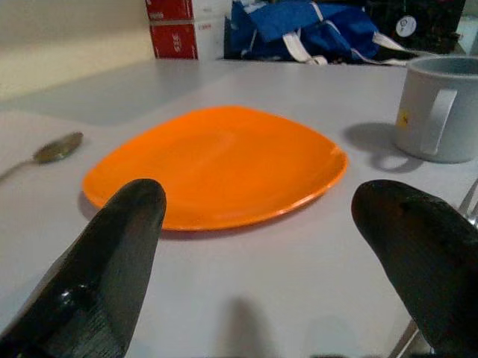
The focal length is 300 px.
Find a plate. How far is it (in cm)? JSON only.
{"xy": [217, 164], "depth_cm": 28.6}
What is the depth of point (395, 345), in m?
0.136
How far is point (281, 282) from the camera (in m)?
0.169
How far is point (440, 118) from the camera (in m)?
0.236
